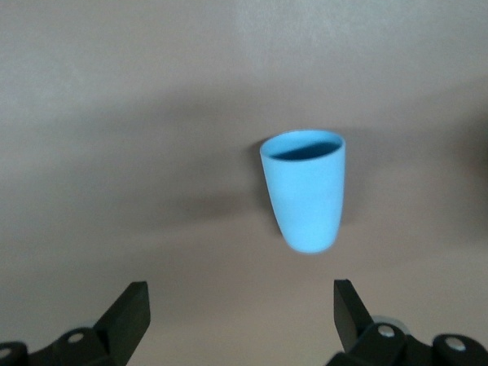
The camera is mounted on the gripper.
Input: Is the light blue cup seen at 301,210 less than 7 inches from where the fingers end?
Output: Yes.
